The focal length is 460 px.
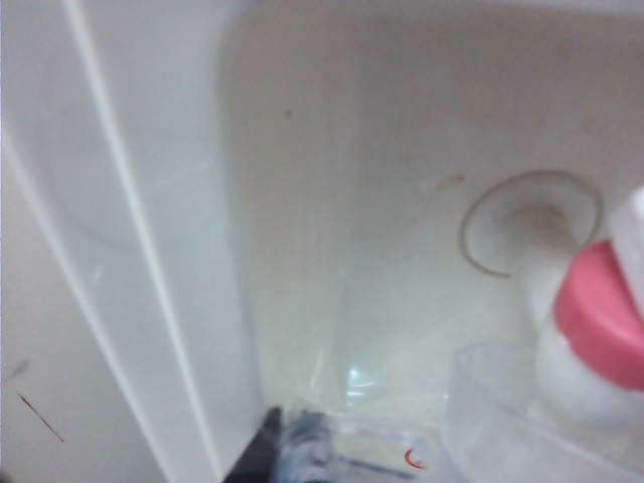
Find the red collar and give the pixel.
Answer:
[603,320]

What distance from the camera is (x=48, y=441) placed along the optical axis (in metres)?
0.21

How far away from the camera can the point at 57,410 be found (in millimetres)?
204

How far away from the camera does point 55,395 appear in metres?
0.20
